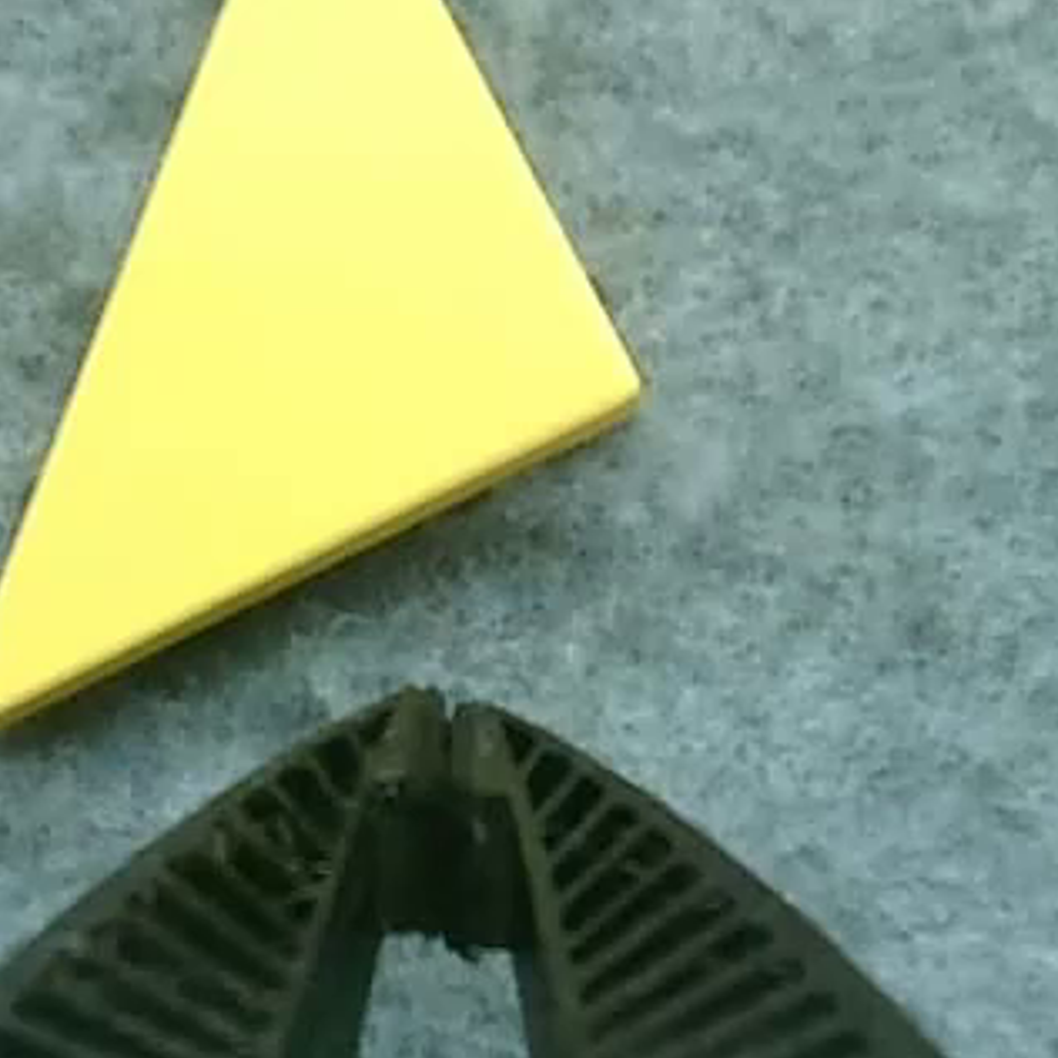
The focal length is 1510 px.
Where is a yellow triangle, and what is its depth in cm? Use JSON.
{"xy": [353, 323], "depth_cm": 13.8}
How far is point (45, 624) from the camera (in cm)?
13.3
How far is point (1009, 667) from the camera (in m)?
0.141
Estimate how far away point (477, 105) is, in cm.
14.1
